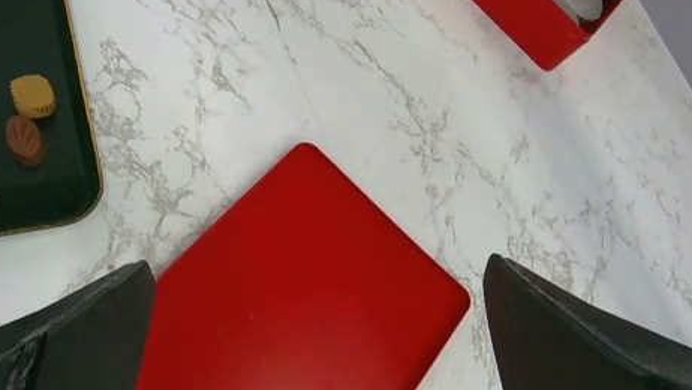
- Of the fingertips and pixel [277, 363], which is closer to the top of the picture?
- The fingertips.
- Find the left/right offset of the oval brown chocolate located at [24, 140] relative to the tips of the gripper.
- 21 cm left.
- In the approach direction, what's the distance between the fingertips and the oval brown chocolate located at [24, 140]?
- 21 cm.
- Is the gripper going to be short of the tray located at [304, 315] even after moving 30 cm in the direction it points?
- No.
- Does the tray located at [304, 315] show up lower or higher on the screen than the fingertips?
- Lower.
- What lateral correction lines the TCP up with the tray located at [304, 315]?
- 1 cm left.
